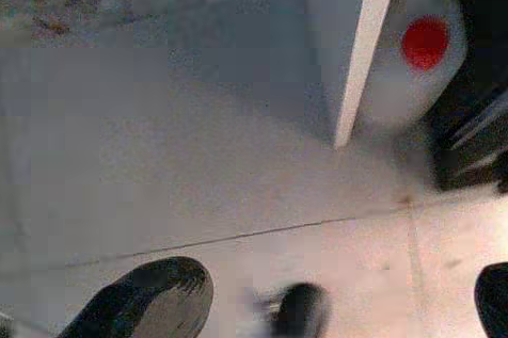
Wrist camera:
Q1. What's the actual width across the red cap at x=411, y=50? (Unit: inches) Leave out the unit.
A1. 1.8

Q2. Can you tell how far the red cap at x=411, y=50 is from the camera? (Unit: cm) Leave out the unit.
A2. 44.0

